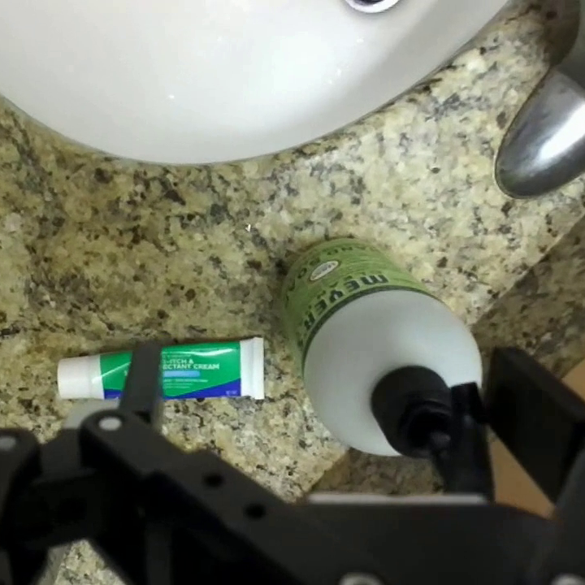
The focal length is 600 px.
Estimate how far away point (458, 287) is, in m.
0.34
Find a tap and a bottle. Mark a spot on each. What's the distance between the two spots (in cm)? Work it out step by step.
Tap: at (558, 134), depth ≈ 30.2 cm
Bottle: at (387, 349), depth ≈ 20.4 cm
Difference in the image plane ≈ 15.2 cm
Depth difference = 30.2 - 20.4 = 9.8 cm
Distance = √(difference in the image plane² + depth difference²) = √(15.2² + 9.8²) = 18.1 cm
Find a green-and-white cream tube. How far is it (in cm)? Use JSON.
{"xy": [205, 370], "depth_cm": 33.7}
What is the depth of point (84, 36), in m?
0.30
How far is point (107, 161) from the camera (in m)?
0.31
